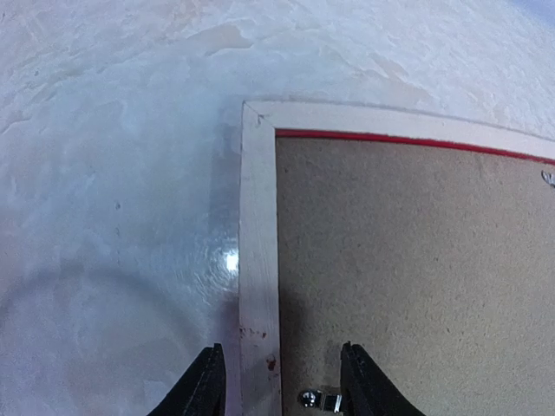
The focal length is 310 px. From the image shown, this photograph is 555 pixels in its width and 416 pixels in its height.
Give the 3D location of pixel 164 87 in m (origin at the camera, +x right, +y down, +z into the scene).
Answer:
(-0.065, -0.070, 0.158)

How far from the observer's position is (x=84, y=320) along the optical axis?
11.9 cm

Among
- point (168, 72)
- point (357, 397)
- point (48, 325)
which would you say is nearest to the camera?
point (357, 397)

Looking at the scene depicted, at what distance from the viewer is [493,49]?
0.21 metres

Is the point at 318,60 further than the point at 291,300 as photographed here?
Yes

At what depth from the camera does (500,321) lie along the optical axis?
0.13m

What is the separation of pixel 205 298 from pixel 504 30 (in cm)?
37.5

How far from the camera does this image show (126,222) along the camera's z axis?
13.5 centimetres

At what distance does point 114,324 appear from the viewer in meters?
0.12

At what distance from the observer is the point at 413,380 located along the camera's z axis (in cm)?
12.0

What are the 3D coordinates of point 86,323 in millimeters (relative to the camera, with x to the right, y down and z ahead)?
(-91, 54, 118)

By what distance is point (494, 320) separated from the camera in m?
0.13

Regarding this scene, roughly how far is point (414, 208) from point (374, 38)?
12.9 cm

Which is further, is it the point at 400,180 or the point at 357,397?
the point at 400,180

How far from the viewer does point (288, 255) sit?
0.13 m

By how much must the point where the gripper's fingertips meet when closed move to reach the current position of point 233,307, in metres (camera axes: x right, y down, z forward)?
(-0.021, -0.007, 0.035)

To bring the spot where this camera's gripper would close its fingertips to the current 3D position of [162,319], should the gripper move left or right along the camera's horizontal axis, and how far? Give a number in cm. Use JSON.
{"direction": "left", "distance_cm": 5.3}

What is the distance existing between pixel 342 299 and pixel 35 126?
0.658ft

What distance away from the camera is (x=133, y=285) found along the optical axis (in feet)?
0.42

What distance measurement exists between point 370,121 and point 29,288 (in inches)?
7.69

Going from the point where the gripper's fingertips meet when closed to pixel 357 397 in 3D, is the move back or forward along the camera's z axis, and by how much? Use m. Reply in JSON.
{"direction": "back", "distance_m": 0.021}

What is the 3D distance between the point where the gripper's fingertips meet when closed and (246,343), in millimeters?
19

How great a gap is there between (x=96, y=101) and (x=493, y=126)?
266 mm

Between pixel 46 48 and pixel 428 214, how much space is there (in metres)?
0.28

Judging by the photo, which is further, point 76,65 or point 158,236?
point 76,65

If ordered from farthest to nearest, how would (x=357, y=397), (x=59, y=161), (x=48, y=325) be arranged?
(x=59, y=161) → (x=48, y=325) → (x=357, y=397)

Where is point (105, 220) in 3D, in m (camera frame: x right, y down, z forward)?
(-0.084, 0.006, 0.134)
